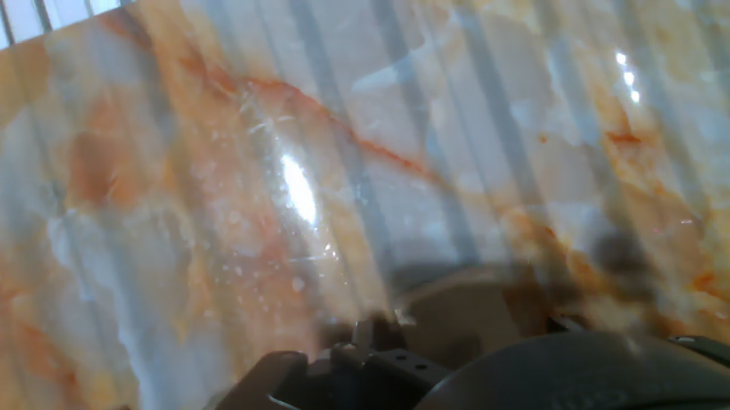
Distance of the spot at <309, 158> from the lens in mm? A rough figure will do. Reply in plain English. Around 289 millimeters.
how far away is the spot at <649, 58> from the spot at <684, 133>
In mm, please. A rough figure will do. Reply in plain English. approx 48 millimeters
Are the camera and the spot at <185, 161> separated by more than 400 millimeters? No
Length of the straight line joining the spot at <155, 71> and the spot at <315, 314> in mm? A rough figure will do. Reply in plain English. Approximately 162 millimeters.
